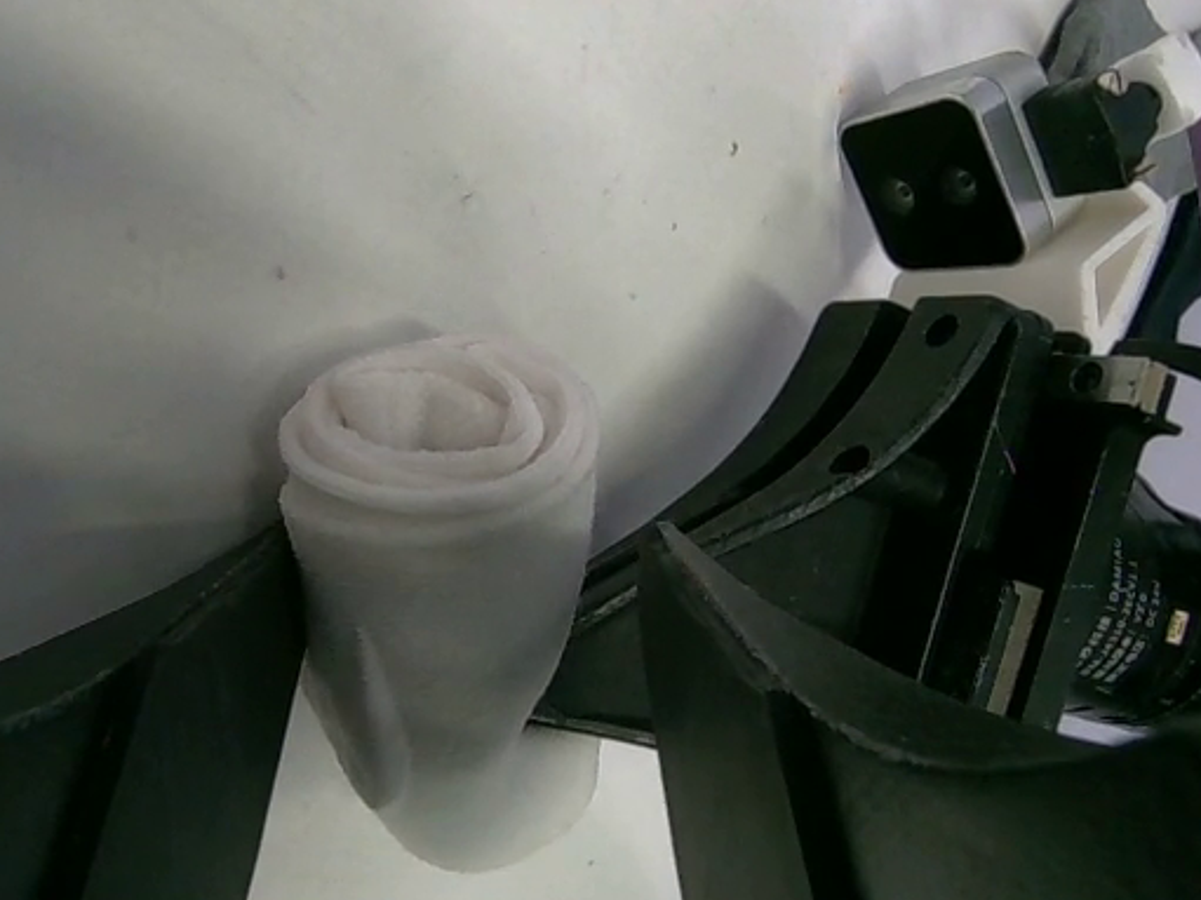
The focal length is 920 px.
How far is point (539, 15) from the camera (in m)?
0.15
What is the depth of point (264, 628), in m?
0.12
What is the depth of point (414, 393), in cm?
14.1
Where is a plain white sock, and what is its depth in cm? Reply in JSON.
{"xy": [438, 612], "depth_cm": 13.2}
